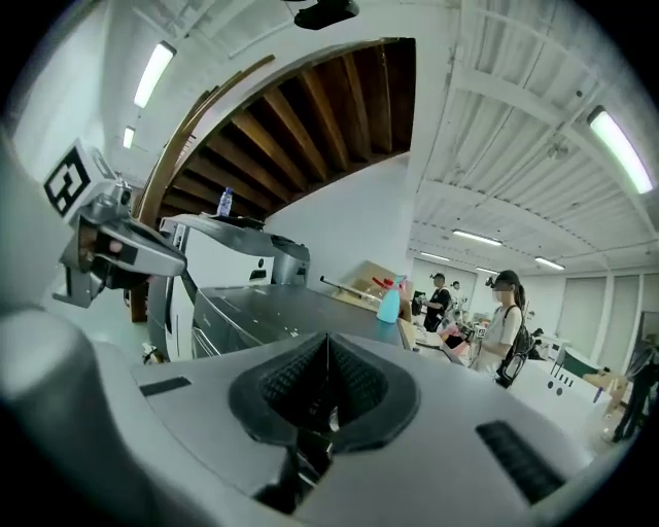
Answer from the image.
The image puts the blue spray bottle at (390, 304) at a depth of 1.9 feet.
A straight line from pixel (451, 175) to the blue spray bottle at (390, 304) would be 7.5 feet long.
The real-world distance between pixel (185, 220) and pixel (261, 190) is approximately 4.4 feet.
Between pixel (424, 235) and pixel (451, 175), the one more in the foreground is pixel (451, 175).
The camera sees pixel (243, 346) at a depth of 0.9 feet.
